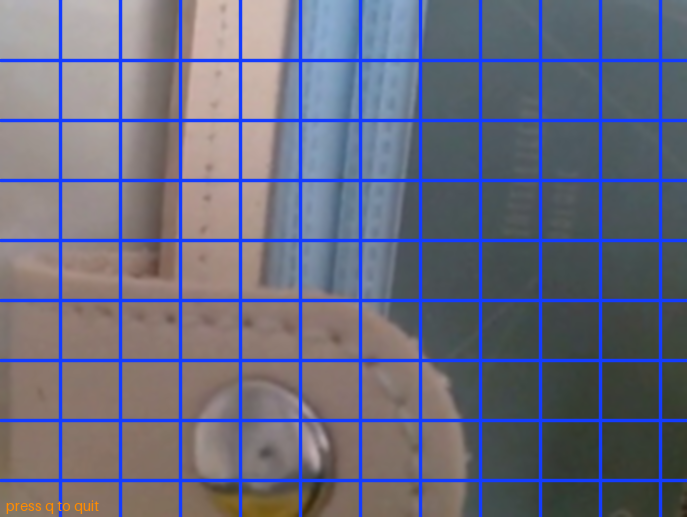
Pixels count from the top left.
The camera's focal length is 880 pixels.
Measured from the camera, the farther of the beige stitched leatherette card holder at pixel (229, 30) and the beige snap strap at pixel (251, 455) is the beige stitched leatherette card holder.
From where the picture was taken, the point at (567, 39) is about 0.100 m away.
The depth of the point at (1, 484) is 0.081 m.
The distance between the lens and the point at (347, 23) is 0.089 m.
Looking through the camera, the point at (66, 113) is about 0.080 m away.
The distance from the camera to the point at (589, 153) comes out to 0.104 m.
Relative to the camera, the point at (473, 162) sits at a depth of 0.095 m.
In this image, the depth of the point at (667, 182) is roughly 0.111 m.
